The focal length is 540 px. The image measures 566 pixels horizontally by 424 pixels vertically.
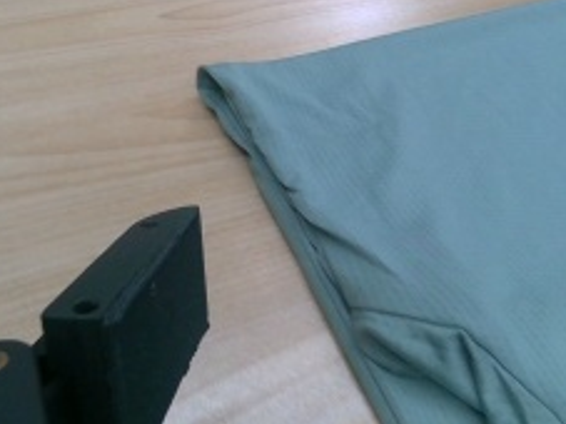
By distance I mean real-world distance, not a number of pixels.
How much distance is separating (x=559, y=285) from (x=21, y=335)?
0.570ft

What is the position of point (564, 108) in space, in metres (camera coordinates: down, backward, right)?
(-0.047, -0.235, 0.129)

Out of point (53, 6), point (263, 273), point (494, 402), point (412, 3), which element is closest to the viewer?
point (494, 402)

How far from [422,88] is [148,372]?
19.3cm

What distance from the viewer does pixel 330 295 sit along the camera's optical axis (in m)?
0.174

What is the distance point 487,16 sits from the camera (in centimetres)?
26.7

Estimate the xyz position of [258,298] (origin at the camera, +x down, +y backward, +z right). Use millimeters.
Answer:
(27, -173, -7)

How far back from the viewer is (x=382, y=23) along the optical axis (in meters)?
0.256

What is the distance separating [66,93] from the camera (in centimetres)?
21.4

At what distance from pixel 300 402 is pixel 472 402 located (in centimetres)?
5.1

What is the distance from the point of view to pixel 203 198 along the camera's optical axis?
19.2 cm

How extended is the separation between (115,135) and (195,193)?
1.53 inches

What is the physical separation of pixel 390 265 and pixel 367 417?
4.9 cm

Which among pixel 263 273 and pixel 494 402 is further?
pixel 263 273

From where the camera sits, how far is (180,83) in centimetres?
22.3

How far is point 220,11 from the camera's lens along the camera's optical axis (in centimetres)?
25.0

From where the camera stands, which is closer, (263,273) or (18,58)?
(263,273)

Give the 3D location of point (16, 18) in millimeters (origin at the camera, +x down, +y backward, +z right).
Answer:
(-81, -234, -110)

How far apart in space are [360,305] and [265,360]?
3.3cm

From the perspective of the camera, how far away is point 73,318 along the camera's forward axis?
66 millimetres

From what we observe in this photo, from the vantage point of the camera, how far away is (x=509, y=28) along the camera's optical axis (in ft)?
0.865

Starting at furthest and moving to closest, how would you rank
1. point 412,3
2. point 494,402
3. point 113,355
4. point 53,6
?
1. point 412,3
2. point 53,6
3. point 494,402
4. point 113,355
